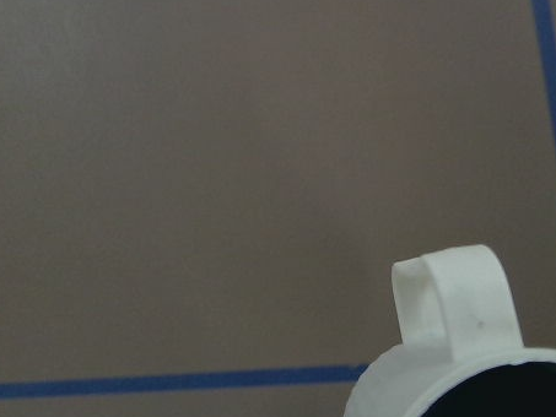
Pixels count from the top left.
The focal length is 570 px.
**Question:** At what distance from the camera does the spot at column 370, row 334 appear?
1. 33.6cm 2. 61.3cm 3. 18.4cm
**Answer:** 1.

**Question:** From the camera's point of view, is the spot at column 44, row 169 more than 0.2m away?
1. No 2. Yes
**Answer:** 2.

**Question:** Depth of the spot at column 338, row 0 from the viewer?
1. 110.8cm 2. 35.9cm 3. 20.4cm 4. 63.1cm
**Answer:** 2.

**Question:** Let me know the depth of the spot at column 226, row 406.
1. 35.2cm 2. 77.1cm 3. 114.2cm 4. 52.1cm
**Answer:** 1.

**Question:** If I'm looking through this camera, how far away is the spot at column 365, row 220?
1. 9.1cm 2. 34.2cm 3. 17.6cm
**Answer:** 2.

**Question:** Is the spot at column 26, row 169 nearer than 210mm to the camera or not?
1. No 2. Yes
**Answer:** 1.

